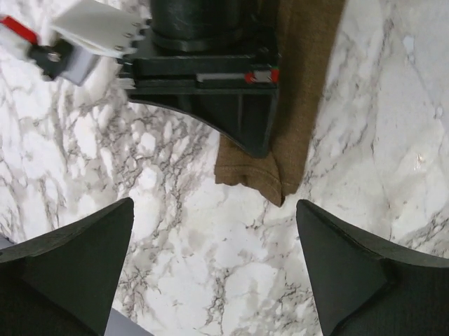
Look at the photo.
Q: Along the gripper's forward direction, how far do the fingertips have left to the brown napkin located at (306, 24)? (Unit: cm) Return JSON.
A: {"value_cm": 13.2}
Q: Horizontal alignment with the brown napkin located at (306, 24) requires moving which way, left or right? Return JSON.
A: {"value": "right"}
